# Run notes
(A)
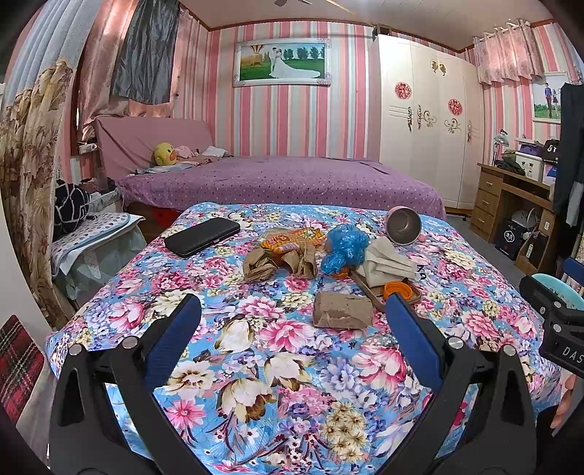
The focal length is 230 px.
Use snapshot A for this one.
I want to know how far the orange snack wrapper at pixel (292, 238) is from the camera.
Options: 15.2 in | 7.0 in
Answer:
15.2 in
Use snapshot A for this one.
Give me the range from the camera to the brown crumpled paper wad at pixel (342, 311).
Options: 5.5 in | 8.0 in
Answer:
8.0 in
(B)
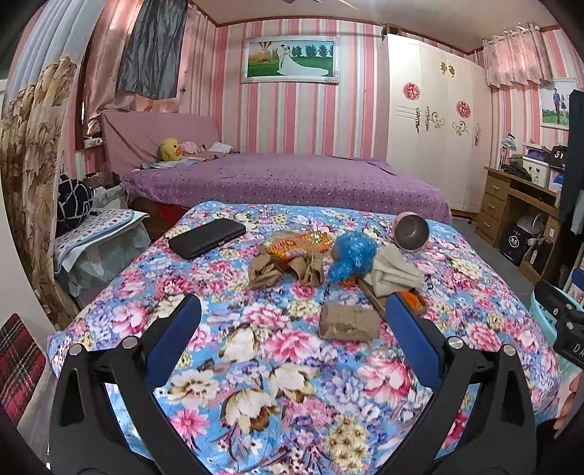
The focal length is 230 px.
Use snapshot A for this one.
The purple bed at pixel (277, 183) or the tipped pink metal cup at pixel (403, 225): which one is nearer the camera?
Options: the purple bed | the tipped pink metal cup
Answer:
the tipped pink metal cup
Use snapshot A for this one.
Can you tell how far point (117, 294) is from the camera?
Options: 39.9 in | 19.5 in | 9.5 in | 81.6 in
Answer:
9.5 in
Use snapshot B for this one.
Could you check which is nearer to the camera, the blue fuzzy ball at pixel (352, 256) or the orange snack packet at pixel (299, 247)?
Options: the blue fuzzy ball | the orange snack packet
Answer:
the blue fuzzy ball
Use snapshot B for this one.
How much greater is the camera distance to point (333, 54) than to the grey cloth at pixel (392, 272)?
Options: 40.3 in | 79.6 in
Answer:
79.6 in
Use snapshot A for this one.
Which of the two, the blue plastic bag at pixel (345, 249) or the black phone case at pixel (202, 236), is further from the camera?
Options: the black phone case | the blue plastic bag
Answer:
the black phone case
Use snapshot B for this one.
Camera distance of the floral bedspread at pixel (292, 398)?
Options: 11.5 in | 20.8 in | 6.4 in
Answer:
6.4 in
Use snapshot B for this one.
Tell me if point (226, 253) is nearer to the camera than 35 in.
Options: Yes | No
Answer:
Yes
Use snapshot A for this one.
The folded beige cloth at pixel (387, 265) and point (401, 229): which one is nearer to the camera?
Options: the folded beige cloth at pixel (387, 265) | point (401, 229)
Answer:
the folded beige cloth at pixel (387, 265)
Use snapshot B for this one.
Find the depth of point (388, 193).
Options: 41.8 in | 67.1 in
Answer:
41.8 in
